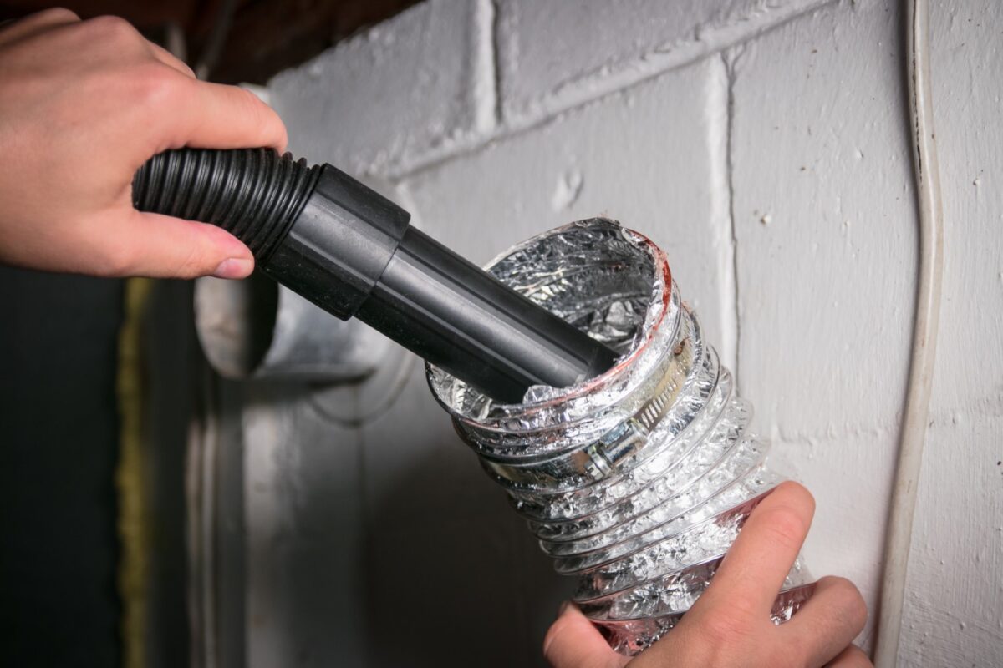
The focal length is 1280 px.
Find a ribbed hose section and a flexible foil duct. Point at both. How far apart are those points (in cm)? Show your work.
Ribbed hose section: at (229, 190), depth ≈ 46.8 cm
Flexible foil duct: at (623, 437), depth ≈ 50.2 cm
Difference in the image plane ≈ 17.5 cm
Depth difference = 50.2 − 46.8 = 3.4 cm
Straight-line distance = √(difference in the image plane² + depth difference²) = √(17.5² + 3.4²) = 17.8 cm
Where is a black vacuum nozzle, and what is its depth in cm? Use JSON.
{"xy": [373, 265], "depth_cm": 48.7}
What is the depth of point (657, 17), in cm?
65.9
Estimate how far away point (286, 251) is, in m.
0.48
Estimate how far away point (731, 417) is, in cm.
53.8
